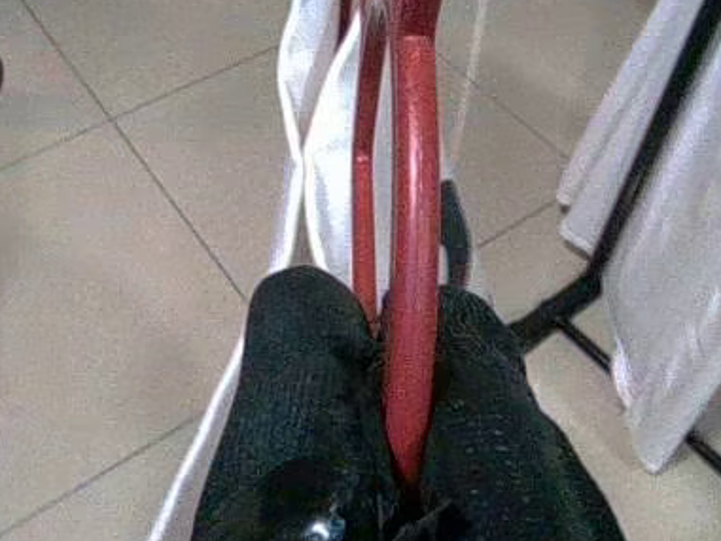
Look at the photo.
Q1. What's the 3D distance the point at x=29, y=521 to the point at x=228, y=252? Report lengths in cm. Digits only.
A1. 40.5

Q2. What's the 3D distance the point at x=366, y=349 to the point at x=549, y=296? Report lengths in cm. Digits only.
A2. 97.3

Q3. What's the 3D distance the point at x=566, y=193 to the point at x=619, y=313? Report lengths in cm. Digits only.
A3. 21.3

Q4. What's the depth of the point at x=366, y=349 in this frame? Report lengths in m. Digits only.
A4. 0.081

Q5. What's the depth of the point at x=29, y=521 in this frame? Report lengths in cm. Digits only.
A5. 85.1

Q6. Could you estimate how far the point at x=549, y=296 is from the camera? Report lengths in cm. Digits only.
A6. 102.2

